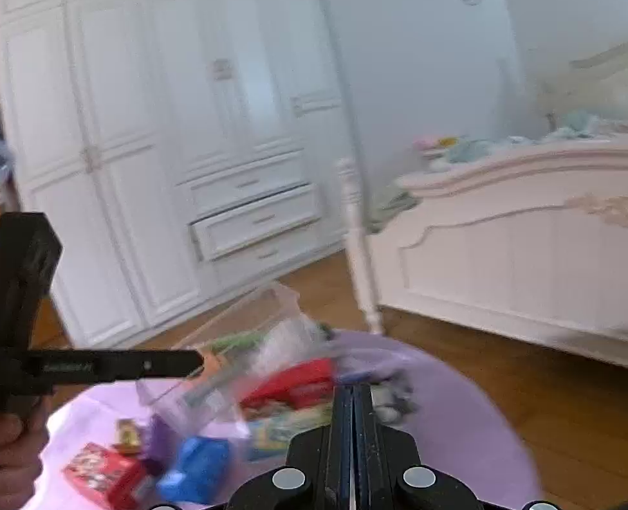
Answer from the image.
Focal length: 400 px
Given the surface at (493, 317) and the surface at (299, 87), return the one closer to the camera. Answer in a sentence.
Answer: The closer one is the surface at (493, 317).
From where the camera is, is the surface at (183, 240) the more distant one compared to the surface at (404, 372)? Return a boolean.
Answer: true
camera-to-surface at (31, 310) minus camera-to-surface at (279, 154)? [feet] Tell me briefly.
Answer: Close to -7.5 feet.
